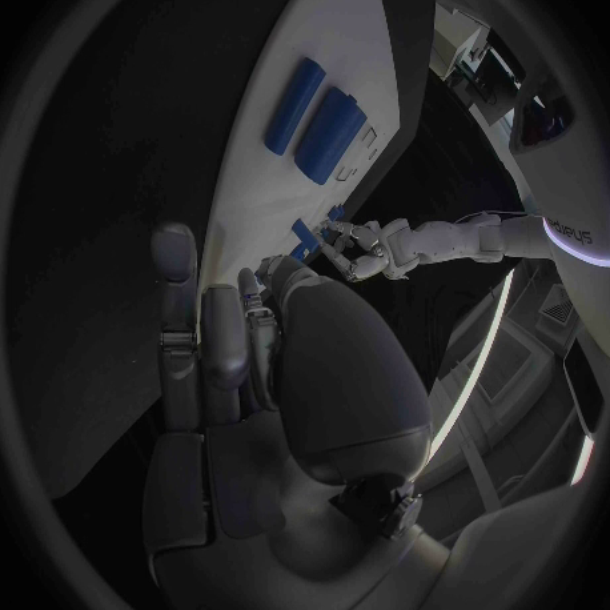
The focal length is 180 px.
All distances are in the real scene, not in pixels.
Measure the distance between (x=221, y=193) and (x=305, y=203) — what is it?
0.135m

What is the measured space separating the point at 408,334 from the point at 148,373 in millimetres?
1396

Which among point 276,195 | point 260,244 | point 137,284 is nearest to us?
point 137,284

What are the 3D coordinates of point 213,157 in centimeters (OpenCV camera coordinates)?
(-4.7, -6.2, 7.4)

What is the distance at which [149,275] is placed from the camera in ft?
0.288

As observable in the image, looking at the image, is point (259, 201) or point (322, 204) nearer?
point (259, 201)

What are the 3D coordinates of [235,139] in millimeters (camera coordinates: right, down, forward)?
(-34, -67, 71)

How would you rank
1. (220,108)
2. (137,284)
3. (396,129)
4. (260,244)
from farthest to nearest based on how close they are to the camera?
(396,129) → (260,244) → (137,284) → (220,108)

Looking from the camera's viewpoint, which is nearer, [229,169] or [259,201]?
[229,169]

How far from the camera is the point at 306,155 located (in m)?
0.113

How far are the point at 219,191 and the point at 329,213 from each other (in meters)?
0.276

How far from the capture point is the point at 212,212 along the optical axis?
10.0 centimetres

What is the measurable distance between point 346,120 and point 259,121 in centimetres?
6.0

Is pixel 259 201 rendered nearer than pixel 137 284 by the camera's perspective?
No

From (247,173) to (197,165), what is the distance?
0.035 m

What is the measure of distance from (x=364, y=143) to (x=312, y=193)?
8.1 cm

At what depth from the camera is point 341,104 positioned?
8.7 centimetres

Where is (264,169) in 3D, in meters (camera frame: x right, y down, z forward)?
(-0.028, -0.075, 0.109)

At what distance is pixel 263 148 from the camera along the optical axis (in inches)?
3.61

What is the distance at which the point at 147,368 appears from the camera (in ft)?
0.511

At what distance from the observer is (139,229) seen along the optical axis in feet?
0.204

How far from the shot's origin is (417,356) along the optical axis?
1.275 m

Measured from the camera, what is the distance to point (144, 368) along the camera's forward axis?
0.150m
